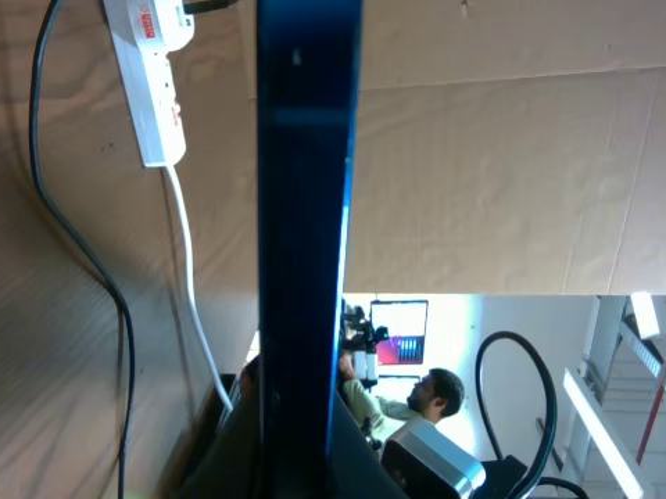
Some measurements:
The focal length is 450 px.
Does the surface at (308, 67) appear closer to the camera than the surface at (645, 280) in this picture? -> Yes
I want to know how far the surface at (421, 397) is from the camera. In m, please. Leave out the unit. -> 2.420
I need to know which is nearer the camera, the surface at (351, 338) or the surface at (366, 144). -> surface at (366, 144)
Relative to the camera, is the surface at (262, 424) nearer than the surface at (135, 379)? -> Yes
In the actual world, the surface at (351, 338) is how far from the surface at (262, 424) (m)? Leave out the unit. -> 2.470
